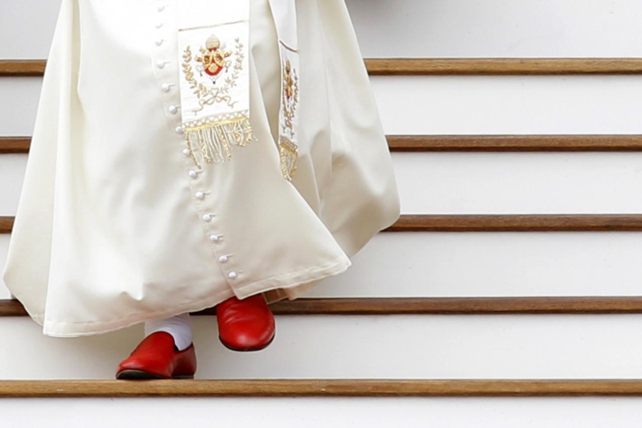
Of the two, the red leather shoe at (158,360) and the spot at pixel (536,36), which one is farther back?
spot at pixel (536,36)
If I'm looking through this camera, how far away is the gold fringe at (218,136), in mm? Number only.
2551
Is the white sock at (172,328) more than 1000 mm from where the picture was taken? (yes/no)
Yes.
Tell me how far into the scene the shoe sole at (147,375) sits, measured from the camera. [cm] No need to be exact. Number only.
256
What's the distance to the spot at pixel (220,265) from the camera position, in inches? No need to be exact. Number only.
102
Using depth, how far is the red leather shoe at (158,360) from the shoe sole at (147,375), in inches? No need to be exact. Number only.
2
